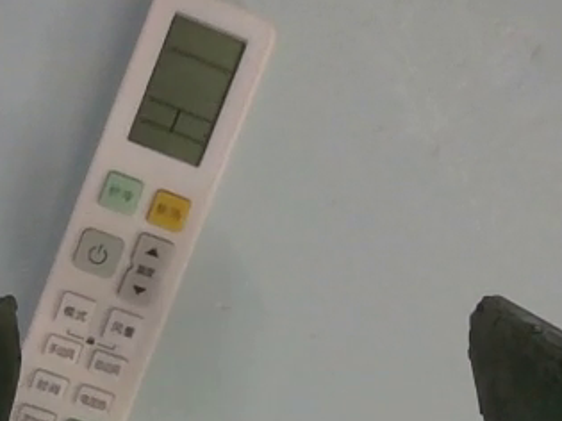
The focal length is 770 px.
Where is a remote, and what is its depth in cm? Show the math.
Pixel: (206, 43)
Edge pixels: (68, 222), (185, 267)
Apparent span = √((185 − 68)² + (267 − 222)²) = 125 px
True span ≈ 3.6 cm
Distance from the camera = focal length × true span / apparent span = 770 × 3.6 / 125 = 22.2 cm
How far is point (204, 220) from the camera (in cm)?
22.1
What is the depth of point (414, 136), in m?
0.241
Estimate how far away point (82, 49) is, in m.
0.225
